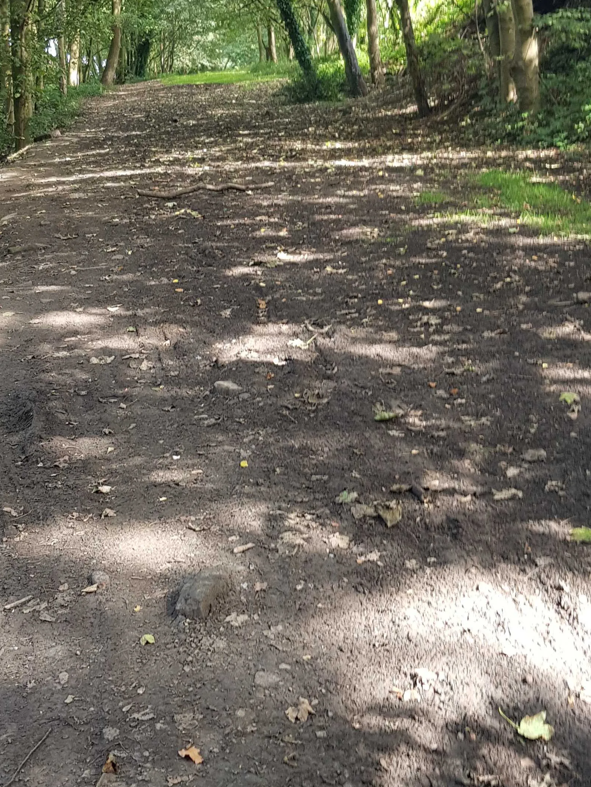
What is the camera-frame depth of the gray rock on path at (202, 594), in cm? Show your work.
Opposite edges: (221, 569), (180, 615)
True span across the line of sight ≈ 28.9 cm
Span in pixels = √((221 - 180)² + (615 - 569)²) = 62 px
Focal length ≈ 860 px
Distance = focal length × true span / span in pixels = 860 × 28.9 / 62 = 400.9 cm
